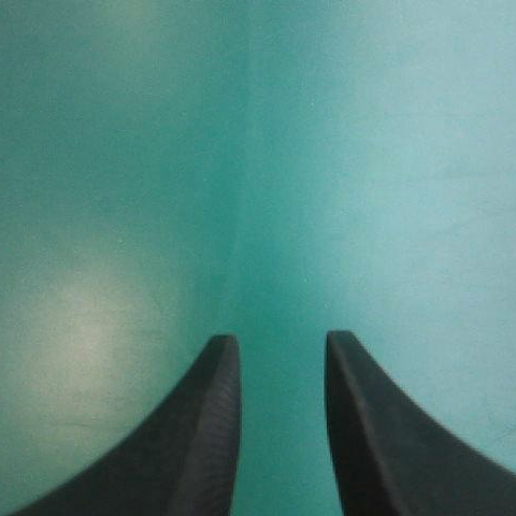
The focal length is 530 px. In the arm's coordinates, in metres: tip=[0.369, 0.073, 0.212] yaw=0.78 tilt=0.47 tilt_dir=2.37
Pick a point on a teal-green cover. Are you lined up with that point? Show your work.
Teal-green cover: pixel (367, 161)
Going straight down, the gripper lands at: (284, 327)
Error right in the picture ~ 0.043 m
Error up in the picture ~ 0.079 m
Picture right, in the arm's axes = (cos(yaw), sin(yaw)) = (cos(0.78), sin(0.78)) = (0.711, 0.703)
Picture up, in the arm's axes = (-sin(yaw), cos(yaw)) = (-0.703, 0.711)
Move = error right * picture right + error up * picture up = 0.043 * (0.711, 0.703) + 0.079 * (-0.703, 0.711) = (-0.025, 0.086) m
New position = tip + move = (0.369, 0.073) + (-0.025, 0.086) = (0.344, 0.159) m
Length of the move = sqrt((-0.025)**2 + 0.086**2) = 0.090 m
Lined up (within 0.02 m)? 0.090 >= 0.02, so no
